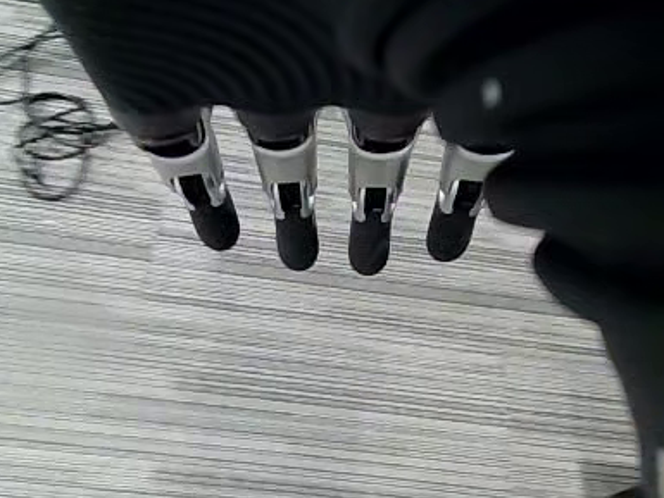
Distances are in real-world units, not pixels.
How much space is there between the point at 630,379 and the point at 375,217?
0.087 m

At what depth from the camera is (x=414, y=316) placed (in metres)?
0.642

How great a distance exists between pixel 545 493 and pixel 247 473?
0.324m

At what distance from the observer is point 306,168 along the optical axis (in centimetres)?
15.8

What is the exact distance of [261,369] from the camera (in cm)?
59.1

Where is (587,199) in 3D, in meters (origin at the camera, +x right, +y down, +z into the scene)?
(0.034, -0.007, 0.073)

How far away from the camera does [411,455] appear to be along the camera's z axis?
1.830ft

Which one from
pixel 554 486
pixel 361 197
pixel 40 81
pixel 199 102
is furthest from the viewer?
pixel 40 81

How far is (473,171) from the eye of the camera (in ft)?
0.404

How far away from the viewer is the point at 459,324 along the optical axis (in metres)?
0.644

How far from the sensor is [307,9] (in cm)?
7.1

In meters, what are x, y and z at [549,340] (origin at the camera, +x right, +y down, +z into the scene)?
(0.268, 0.113, 0.648)

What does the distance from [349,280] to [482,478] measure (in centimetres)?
27.5

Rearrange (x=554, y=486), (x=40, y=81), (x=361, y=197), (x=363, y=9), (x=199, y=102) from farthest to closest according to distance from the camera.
(x=40, y=81)
(x=554, y=486)
(x=361, y=197)
(x=199, y=102)
(x=363, y=9)

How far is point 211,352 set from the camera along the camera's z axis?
596mm

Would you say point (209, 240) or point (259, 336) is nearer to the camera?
point (209, 240)

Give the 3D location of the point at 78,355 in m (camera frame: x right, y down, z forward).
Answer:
(-0.277, 0.118, 0.585)

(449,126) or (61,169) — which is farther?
(61,169)

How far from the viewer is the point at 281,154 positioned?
0.484 feet

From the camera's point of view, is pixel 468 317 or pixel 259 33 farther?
pixel 468 317

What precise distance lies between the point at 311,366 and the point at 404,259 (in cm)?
18.6

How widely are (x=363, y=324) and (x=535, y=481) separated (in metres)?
0.259

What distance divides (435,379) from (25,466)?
1.449 ft
